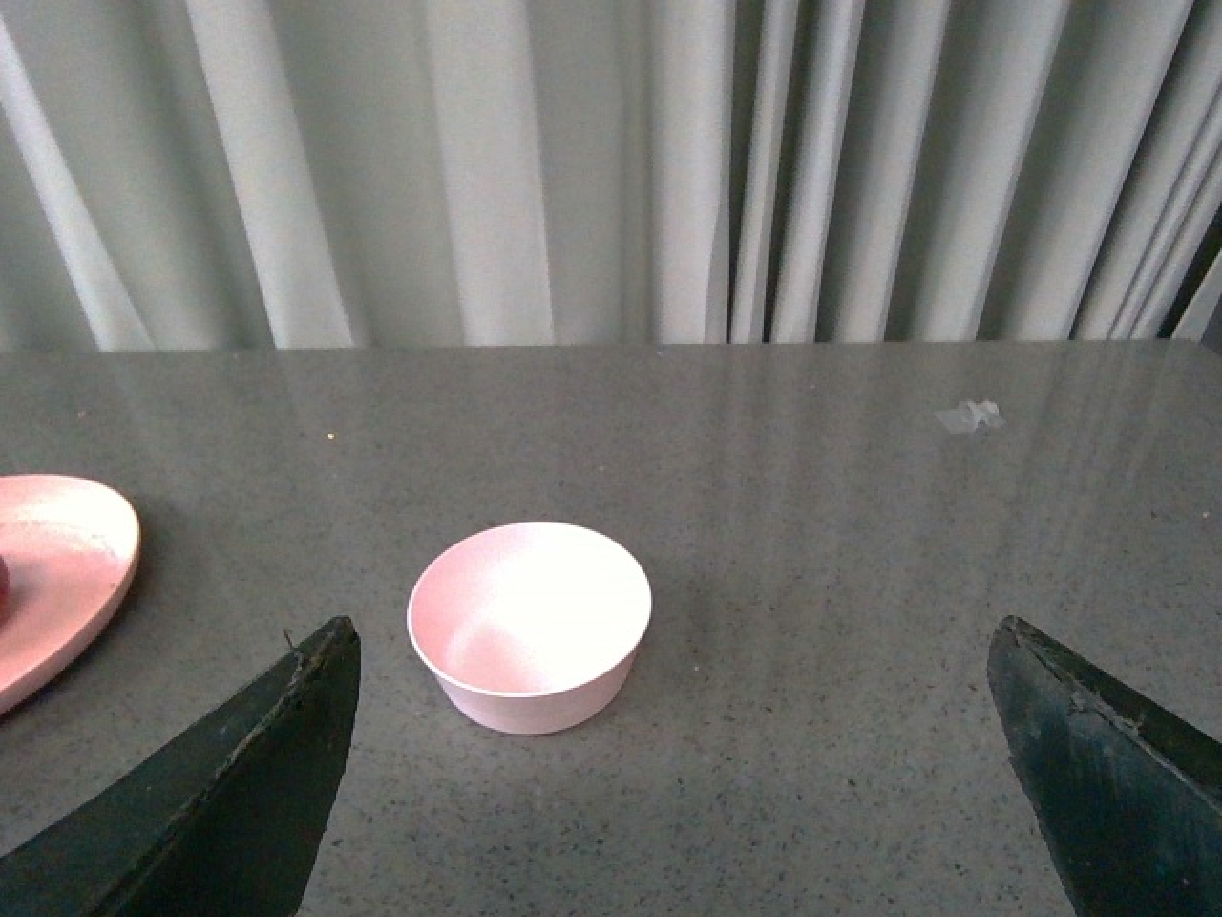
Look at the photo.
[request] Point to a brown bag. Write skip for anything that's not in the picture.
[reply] skip
